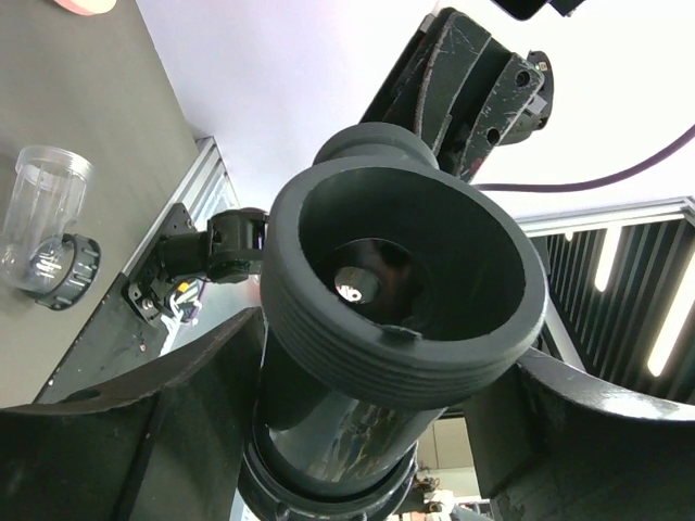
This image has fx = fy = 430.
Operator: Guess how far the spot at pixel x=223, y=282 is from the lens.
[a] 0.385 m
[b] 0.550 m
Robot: [b] 0.550 m
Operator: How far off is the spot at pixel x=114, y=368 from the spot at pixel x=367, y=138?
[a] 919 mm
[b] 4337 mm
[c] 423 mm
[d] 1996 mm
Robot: [c] 423 mm
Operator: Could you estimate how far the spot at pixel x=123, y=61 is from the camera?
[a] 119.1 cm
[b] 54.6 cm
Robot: [b] 54.6 cm
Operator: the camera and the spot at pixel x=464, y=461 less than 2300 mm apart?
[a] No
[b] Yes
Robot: [a] No
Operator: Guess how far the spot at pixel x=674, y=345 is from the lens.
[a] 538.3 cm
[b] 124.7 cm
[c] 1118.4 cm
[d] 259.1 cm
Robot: [d] 259.1 cm
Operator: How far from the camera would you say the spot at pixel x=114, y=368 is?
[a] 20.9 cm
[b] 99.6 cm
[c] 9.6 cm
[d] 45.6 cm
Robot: [d] 45.6 cm
